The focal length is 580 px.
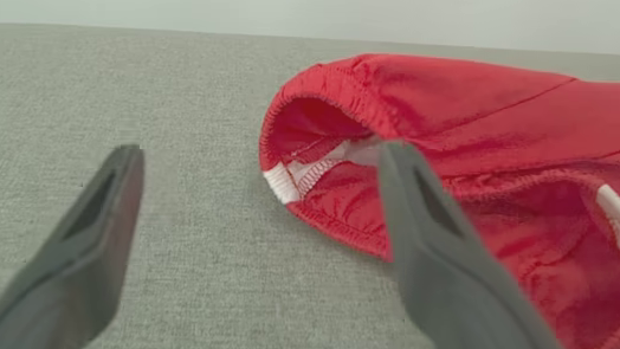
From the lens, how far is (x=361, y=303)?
239 mm

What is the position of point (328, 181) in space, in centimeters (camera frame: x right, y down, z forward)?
(0.9, 0.3, 27.9)

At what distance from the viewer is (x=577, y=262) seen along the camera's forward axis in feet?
0.791

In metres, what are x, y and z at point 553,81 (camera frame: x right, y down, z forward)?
(0.109, -0.042, 0.265)

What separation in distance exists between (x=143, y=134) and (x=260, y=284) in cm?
12.4

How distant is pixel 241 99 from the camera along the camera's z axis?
35.7 cm

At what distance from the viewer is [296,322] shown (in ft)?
0.750

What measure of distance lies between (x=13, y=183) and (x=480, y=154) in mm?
223

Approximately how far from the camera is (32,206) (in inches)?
10.20

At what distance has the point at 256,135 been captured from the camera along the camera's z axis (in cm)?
32.3

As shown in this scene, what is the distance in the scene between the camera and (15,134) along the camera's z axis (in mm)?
304

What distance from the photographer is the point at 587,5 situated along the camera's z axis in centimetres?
67.5

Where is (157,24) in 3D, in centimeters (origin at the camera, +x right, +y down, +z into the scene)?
(-16.9, -17.0, 62.3)

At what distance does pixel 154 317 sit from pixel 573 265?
16.7 cm

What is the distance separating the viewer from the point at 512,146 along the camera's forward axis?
0.879 feet

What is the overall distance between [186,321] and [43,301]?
158 millimetres

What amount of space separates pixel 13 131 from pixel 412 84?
8.55 inches

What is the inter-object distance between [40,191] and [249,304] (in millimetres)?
120
